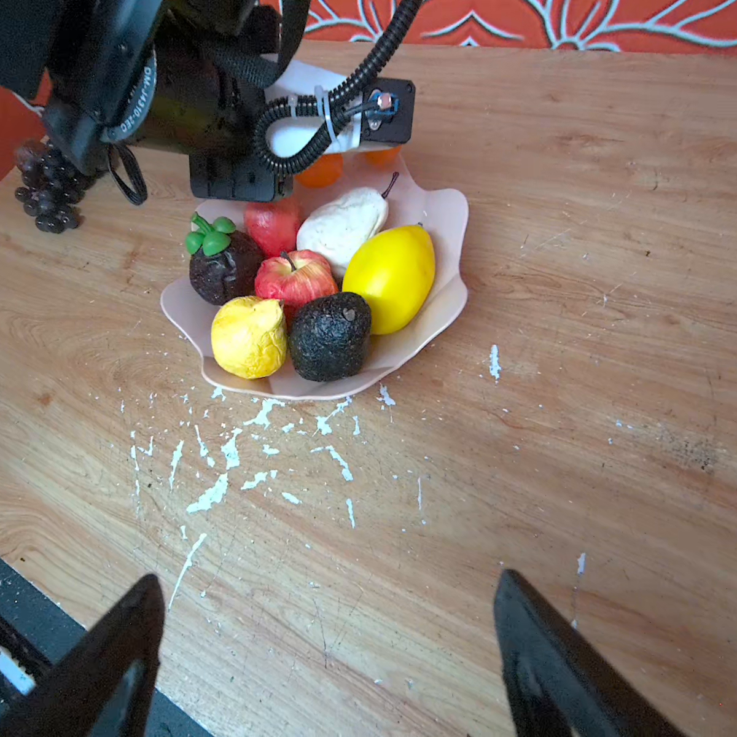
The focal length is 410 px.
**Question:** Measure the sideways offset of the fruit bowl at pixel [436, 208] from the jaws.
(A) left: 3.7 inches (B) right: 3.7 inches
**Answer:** B

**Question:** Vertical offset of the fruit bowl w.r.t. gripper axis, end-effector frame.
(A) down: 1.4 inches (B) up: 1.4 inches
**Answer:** B

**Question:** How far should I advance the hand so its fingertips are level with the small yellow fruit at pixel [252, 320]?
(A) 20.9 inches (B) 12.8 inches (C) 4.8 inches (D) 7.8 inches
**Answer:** D

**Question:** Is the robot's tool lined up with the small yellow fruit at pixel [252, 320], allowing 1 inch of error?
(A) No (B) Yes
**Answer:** A

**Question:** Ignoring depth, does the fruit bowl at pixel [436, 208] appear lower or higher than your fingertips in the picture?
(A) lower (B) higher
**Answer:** B

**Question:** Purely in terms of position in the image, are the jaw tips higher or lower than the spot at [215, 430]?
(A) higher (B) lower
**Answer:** B

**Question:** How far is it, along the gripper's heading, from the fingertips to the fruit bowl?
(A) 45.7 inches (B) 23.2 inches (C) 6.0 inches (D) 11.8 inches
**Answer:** D

